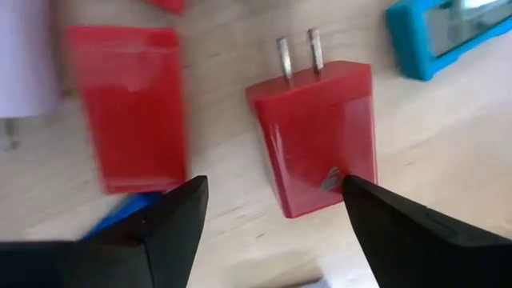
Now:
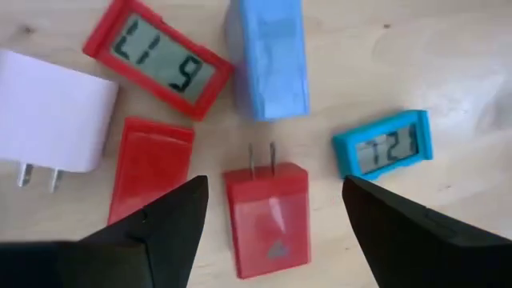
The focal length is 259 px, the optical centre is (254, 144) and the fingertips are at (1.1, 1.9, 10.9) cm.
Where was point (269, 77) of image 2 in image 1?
out of view
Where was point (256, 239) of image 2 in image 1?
[304, 167]
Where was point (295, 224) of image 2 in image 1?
[355, 141]
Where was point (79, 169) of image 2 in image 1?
[31, 114]
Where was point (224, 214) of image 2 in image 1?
[257, 142]
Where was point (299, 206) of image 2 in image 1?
[359, 115]
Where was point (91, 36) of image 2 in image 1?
out of view
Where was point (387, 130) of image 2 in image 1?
out of view
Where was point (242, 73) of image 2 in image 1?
out of view
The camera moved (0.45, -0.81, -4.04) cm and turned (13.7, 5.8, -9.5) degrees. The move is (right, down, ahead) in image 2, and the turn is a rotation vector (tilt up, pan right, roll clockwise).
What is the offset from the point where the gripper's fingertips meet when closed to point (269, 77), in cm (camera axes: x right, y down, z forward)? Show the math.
Match in image 1: out of view, so can't triangulate
Estimated depth ≈ 10.6 cm
Right of the camera = (x − centre x) × depth / focal length = (269 − 254) × 10.6 / 259 = 0.6 cm
Down from the camera = (y − centre y) × depth / focal length = (77 − 144) × 10.6 / 259 = -2.7 cm
Offset = (right, down, depth) − fingertips = (0.6, -2.7, 10.6) − (1.1, 1.9, 10.9) = (-0.5, -4.6, -0.3) cm
Would the fingertips close on that exact spot? no
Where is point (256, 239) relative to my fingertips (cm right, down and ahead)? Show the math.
Match in image 1: (304, 167)
Lens distortion: small
With the camera's turn undone = (304, 167) rotated by (-13.7, -5.8, 9.5) degrees = (269, 237)
Shift in x = 269 − 256 = 13 px
Pixels from centre = 269 − 254 = 15 px
Depth = (focal length × move right − pixels from centre × move ahead) / shift = (259 × 0.45 − 15 × (-4.04)) / 13 = (116.55 − (-60.6)) / 13 = 177.15 / 13 = 13.6 cm
Right of the camera = (x − centre x) × depth / focal length = (256 − 254) × 13.6 / 259 = 0.1 cm
Down from the camera = (y − centre y) × depth / focal length = (239 − 144) × 13.6 / 259 = 5.0 cm
Offset = (right, down, depth) − fingertips = (0.1, 5.0, 13.6) − (1.1, 1.9, 10.9) = (-1.0, 3.1, 2.7) cm
Would the fingertips close on that exact spot? no
